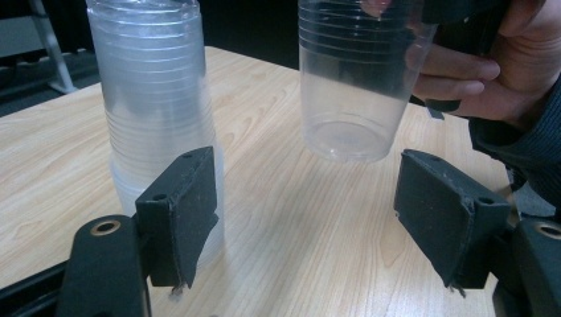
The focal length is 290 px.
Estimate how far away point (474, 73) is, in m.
0.177
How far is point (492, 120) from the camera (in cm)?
24.9
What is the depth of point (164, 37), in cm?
12.9
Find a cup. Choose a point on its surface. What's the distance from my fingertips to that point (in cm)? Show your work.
Where the fingertips would meet: at (304, 177), depth ≈ 11.4 cm
Cup: at (365, 37), depth ≈ 11.0 cm
Ahead = object depth − fingertip depth = 11.0 − 11.4 = -0.4 cm
Right of the fingertips ≈ 2.3 cm
Down from the fingertips ≈ -5.4 cm
Total distance = √(ahead² + right² + down²) = √((-0.4)² + 2.3² + (-5.4)²) = 5.9 cm
